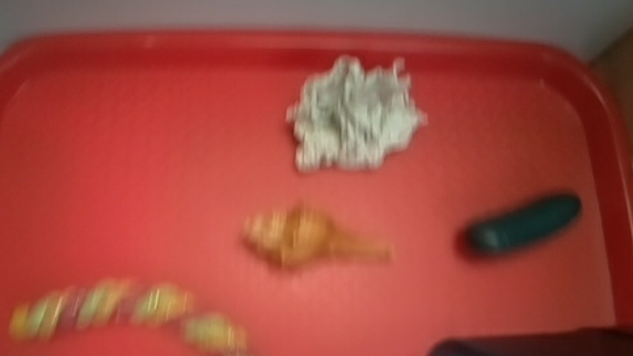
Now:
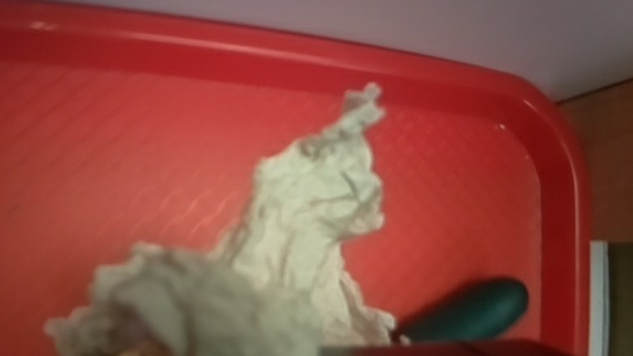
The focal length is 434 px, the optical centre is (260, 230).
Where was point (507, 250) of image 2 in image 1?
[560, 176]
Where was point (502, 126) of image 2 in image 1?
[542, 83]
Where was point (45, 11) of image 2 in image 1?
[206, 42]
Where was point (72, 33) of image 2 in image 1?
[223, 53]
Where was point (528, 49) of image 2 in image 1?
[539, 17]
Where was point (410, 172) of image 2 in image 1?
[465, 121]
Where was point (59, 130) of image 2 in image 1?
[217, 112]
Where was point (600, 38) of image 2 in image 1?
out of view
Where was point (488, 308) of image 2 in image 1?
[541, 209]
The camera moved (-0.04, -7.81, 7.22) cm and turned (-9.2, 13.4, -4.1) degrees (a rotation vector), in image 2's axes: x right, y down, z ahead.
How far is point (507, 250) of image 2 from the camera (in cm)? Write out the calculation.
Match in image 1: (560, 176)
Lens distortion: too large to triangulate
Estimated depth ≈ 22.0 cm
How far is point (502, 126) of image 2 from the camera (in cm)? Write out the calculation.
Match in image 1: (542, 83)
Lens distortion: too large to triangulate
Estimated depth ≈ 22.2 cm
